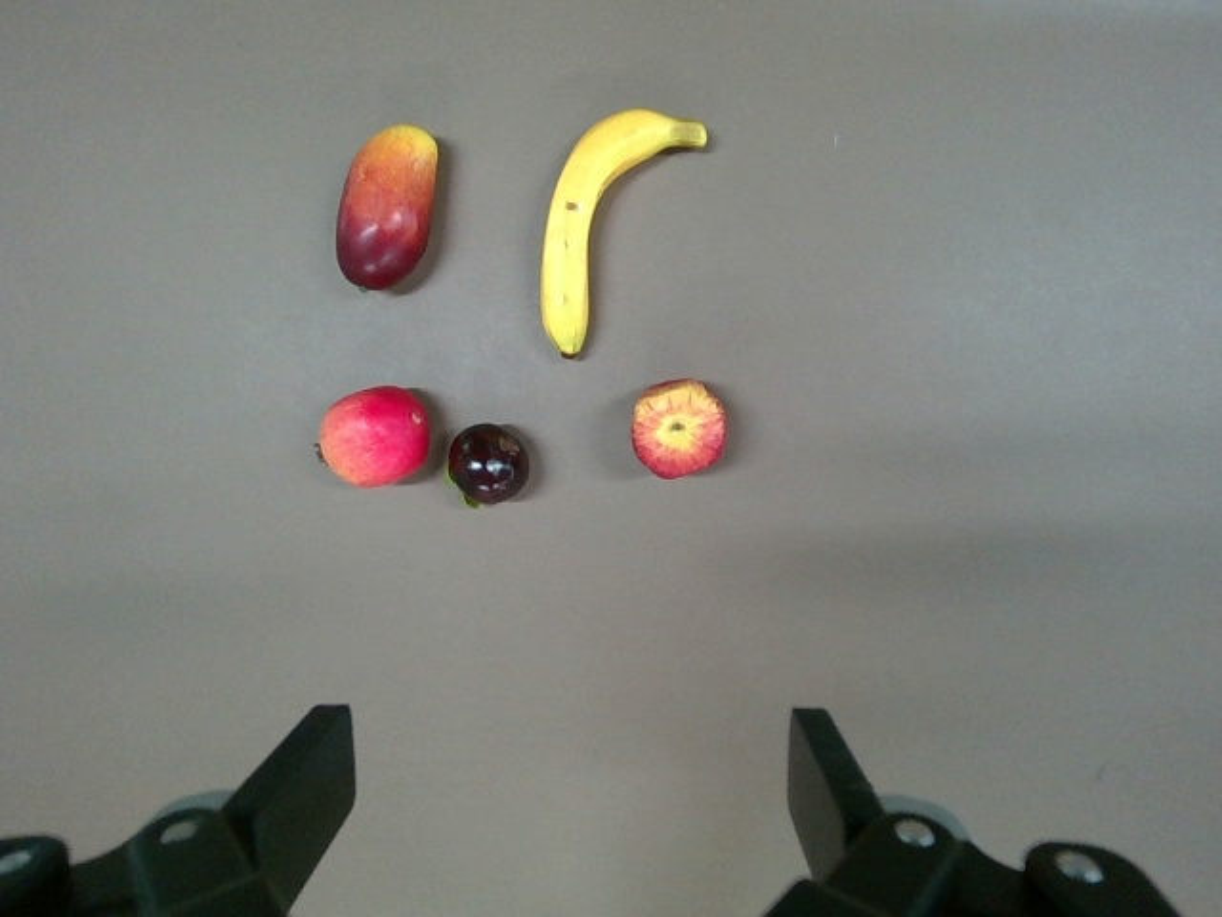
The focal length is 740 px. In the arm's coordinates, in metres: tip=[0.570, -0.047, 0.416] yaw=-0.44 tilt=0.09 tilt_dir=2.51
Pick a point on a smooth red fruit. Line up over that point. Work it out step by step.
Smooth red fruit: at (375, 430)
Where the gripper would land: (651, 507)
Gap right in the image ≈ -0.195 m
Gap up in the image ≈ 0.066 m
Image right, in the arm's axes = (cos(yaw), sin(yaw)) = (cos(-0.44), sin(-0.44)) = (0.905, -0.426)
Image up, in the arm's axes = (-sin(yaw), cos(yaw)) = (0.426, 0.905)
Move = gap right * image right + gap up * image up = -0.195 * (0.905, -0.426) + 0.066 * (0.426, 0.905) = (-0.148, 0.143) m
Goal = tip + move = (0.570, -0.047) + (-0.148, 0.143) = (0.422, 0.096) m
Length of the move = sqrt((-0.148)^2 + 0.143^2) = 0.206 m
Lined up already (within 0.02 m)? 0.206 >= 0.02, so no
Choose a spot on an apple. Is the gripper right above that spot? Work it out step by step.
Apple: at (676, 415)
Where the gripper would land: (651, 507)
Gap right in the image ≈ 0.021 m
Gap up in the image ≈ 0.072 m
Image right, in the arm's axes = (cos(yaw), sin(yaw)) = (cos(-0.44), sin(-0.44)) = (0.905, -0.426)
Image up, in the arm's axes = (-sin(yaw), cos(yaw)) = (0.426, 0.905)
Move = gap right * image right + gap up * image up = 0.021 * (0.905, -0.426) + 0.072 * (0.426, 0.905) = (0.050, 0.056) m
Goal = tip + move = (0.570, -0.047) + (0.050, 0.056) = (0.620, 0.009) m
Length of the move = sqrt(0.050^2 + 0.056^2) = 0.075 m
Lined up (within 0.02 m)? 0.075 >= 0.02, so no
